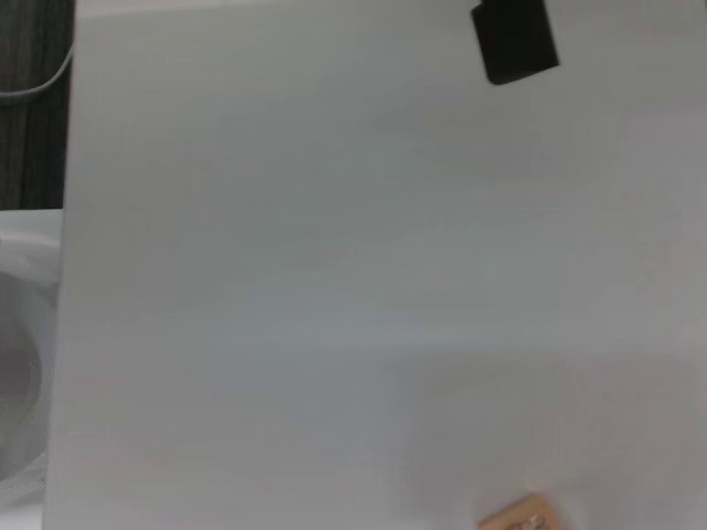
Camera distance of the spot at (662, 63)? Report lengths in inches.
Roughly 8.7 in from the viewpoint.
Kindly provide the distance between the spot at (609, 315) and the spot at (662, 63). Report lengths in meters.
Straight line: 0.086 m.
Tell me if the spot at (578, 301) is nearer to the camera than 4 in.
no
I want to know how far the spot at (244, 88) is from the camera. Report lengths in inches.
About 9.1 in from the camera.
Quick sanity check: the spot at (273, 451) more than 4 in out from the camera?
yes
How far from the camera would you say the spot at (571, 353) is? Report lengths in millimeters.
Roughly 207 mm.
